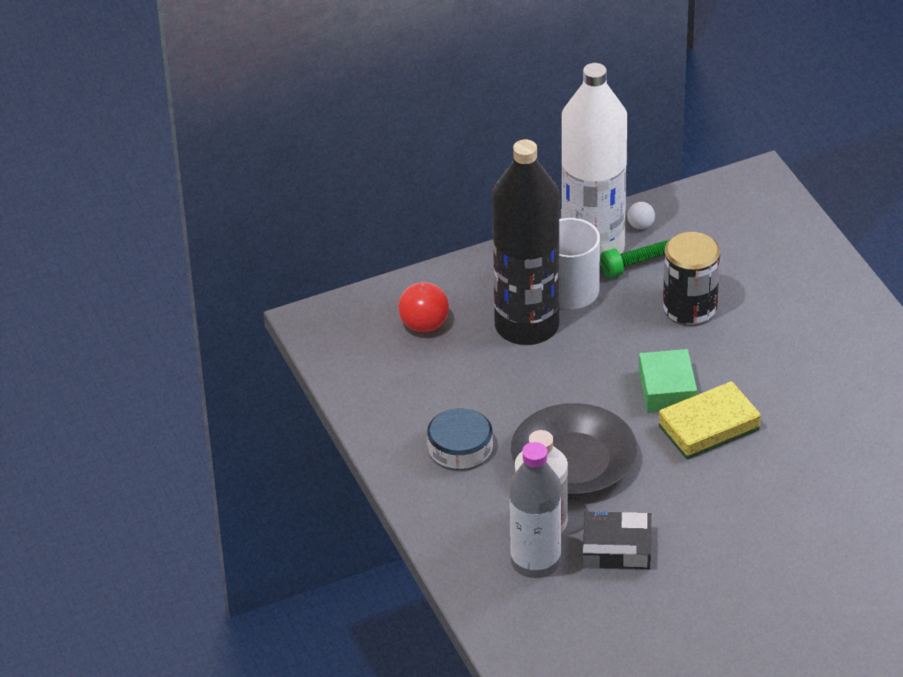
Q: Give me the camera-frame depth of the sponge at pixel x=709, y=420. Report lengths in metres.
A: Around 4.00 m
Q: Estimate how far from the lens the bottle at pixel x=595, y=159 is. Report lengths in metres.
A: Around 4.13 m
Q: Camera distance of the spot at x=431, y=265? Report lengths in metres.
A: Around 4.27 m
